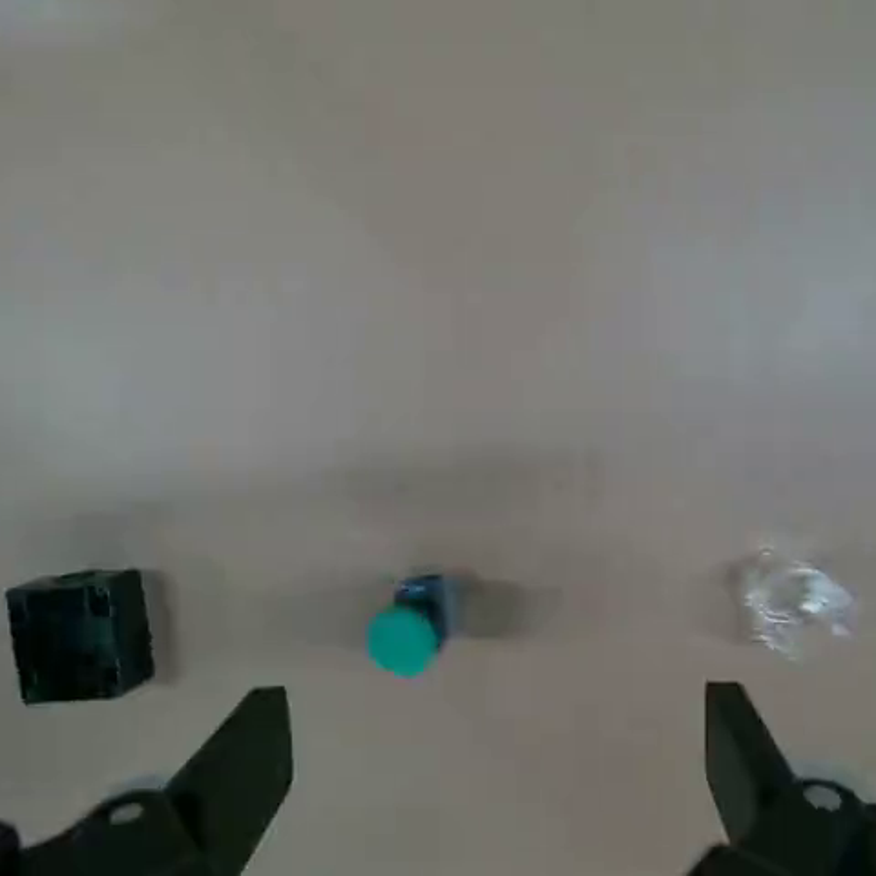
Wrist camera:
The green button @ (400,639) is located 23.8 cm from the end effector's fingertips.
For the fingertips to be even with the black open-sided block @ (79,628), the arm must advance 27.8 cm.
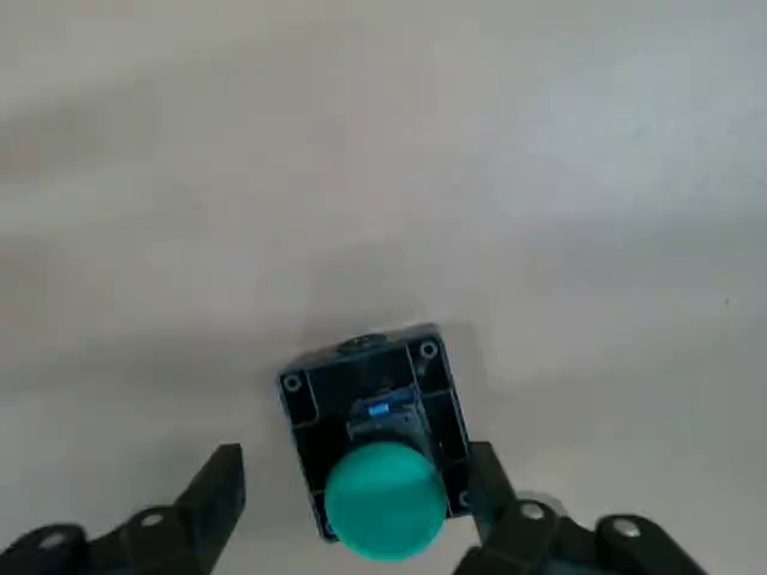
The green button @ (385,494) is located 1.7 cm from the end effector's fingertips.
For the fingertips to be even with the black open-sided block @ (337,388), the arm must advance 4.3 cm.
